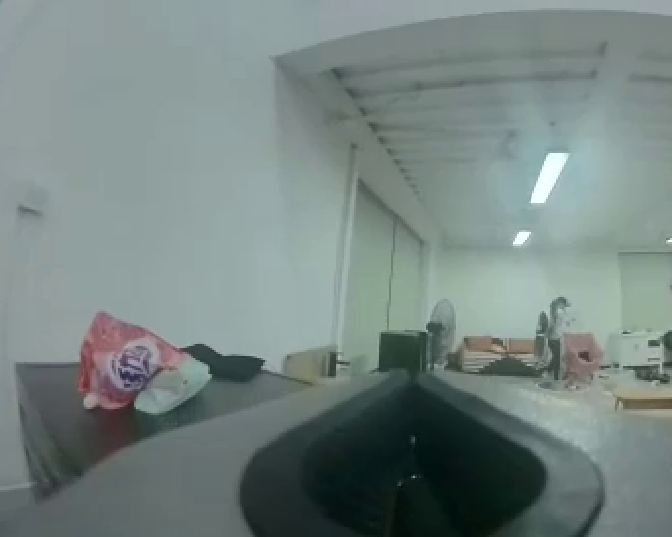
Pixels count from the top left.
Prompt: For this image, determine the depth of the point at (486, 50).
Response: 1.41 meters

Prompt: distance from the point at (169, 404) to the point at (543, 97)?
Response: 2.67 meters

Prompt: How far is the point at (169, 404) from where the picture was taken?
Response: 0.55 meters

Prompt: Estimate how far from the lens the point at (612, 252) is.
Response: 4.54 meters

Prompt: Of the point at (289, 378) and the point at (543, 97), which lies nearer to the camera?
Response: the point at (289, 378)

Prompt: Give me the depth of the point at (515, 122).
Response: 2.05 meters

